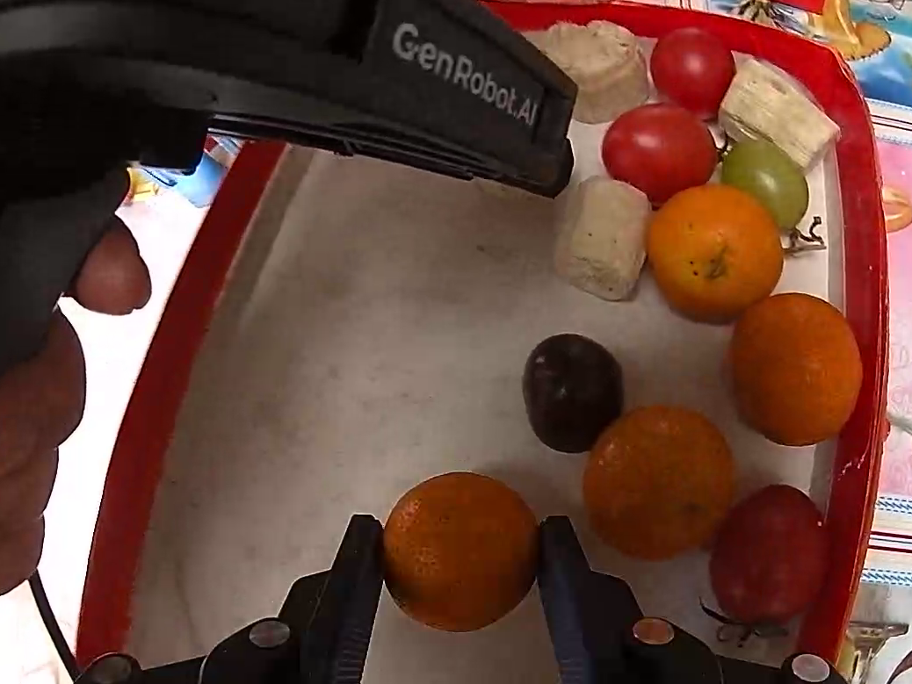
From the camera's view, does putting your hand on the right side of the dark round fruit at pixel 571,384 and pushing move the dark round fruit at pixel 571,384 toward the green tomato at pixel 761,169? no
Which side of the dark round fruit at pixel 571,384, left or right as the camera sees it, would you poke so that it slides farther from the green tomato at pixel 761,169? right
In pixel coordinates with the origin at the top-left and y increasing downward, which has the smaller y value: the dark round fruit at pixel 571,384 or the green tomato at pixel 761,169? the green tomato
